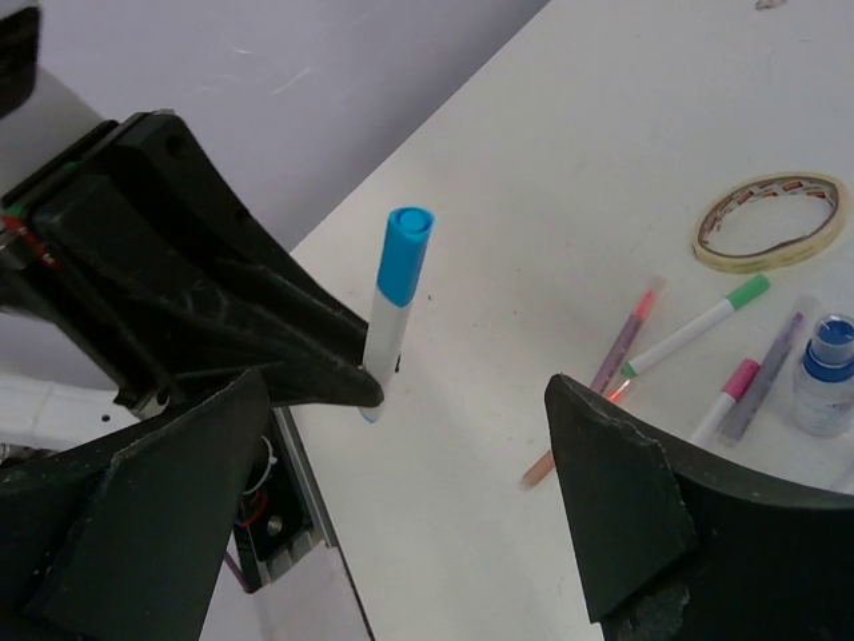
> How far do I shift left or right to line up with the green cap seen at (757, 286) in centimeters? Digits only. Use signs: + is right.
25.0
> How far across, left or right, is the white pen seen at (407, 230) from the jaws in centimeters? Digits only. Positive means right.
0.1
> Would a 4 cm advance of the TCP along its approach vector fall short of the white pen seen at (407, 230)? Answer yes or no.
No.
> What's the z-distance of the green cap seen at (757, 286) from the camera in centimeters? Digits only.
38.5
